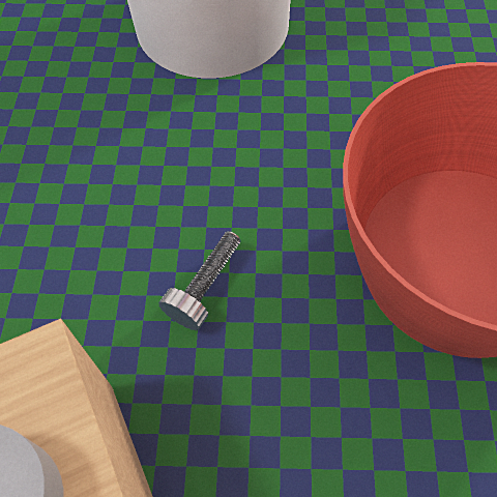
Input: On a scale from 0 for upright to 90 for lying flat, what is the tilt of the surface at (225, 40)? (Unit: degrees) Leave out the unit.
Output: 1
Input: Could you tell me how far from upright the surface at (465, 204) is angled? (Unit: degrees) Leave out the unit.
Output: 90
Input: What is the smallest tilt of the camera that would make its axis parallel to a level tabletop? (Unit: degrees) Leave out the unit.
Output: 60
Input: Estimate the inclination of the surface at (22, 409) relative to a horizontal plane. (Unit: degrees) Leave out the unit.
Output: 0
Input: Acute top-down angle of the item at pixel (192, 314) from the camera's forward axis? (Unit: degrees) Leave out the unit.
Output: 33
